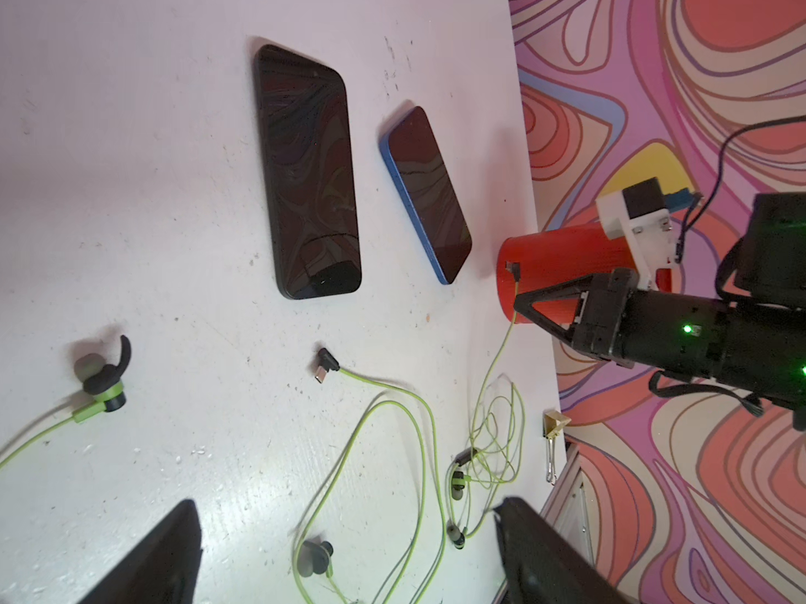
**Question:** How much should the hand move up or down, in its own frame, to line up with the phone located at [305, 134] in inches?
**Answer:** Up by 3.0 inches.

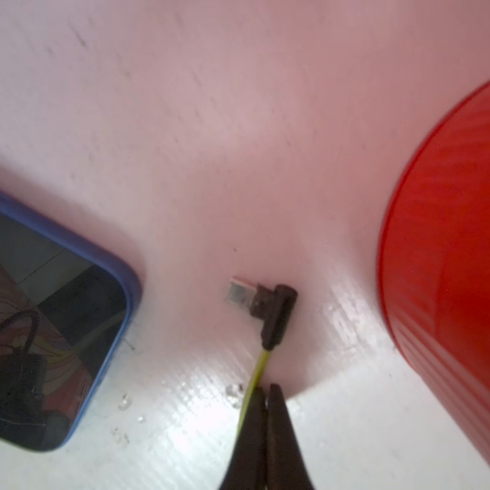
**Question:** How much should the hand move up or down, in its own frame, to line up with the blue-edged phone located at [14, 301] in inches?
**Answer:** Up by 1.4 inches.

